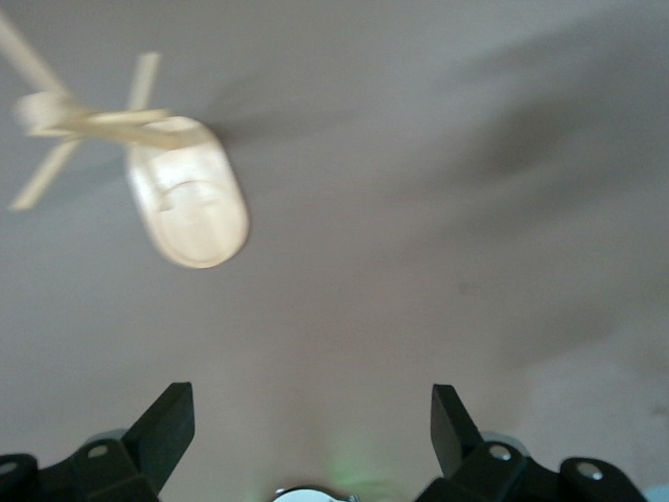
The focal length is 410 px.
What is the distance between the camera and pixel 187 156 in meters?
0.571

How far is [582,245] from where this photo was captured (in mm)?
664

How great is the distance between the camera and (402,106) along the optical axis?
594 millimetres

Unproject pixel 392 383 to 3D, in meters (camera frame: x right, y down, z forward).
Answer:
(0.092, 0.215, 0.683)

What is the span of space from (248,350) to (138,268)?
209 mm

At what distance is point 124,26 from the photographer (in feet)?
1.772

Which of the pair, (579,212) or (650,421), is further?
(650,421)

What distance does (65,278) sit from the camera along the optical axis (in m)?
0.597

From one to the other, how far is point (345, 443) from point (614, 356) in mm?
497

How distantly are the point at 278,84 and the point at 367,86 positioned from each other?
0.418ft

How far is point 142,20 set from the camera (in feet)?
1.773

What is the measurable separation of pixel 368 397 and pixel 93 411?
445mm

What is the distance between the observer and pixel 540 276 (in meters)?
0.668

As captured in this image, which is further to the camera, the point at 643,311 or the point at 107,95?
the point at 643,311

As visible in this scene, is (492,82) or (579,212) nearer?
(492,82)

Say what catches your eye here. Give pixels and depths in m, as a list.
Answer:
- rack [188, 209]: 0.586 m

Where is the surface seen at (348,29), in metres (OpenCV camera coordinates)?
(0.015, -0.318, 0.567)

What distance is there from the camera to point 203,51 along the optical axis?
55.5 centimetres
